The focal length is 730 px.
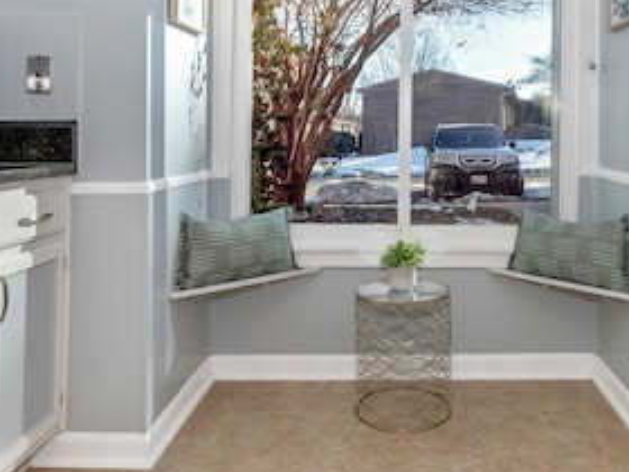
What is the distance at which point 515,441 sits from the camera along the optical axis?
103 inches

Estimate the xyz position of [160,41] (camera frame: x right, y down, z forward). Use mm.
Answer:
(-517, -665, 2493)

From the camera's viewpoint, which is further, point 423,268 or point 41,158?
point 423,268

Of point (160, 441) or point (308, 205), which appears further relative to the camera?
point (308, 205)

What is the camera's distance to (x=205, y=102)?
3.12 meters

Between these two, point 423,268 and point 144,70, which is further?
point 423,268

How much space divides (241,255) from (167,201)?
386mm

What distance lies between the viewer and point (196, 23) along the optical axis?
2837mm

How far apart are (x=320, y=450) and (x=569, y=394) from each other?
1086 mm

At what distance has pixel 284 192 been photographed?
3.33 m

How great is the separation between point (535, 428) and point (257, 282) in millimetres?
1153

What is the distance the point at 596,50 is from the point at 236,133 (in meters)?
1.60

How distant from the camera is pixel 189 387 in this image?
2963 millimetres

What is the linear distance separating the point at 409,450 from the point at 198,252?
1007mm

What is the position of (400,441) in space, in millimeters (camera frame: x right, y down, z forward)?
(309, 692, 2647)

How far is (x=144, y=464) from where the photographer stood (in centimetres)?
254

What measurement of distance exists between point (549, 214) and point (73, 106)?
200cm

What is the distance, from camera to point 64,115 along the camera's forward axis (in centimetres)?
244

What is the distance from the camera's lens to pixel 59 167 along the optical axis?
7.67 ft

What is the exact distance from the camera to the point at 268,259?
2.98 metres

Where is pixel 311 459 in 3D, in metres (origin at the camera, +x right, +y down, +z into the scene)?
(0.00, 0.71, 2.56)
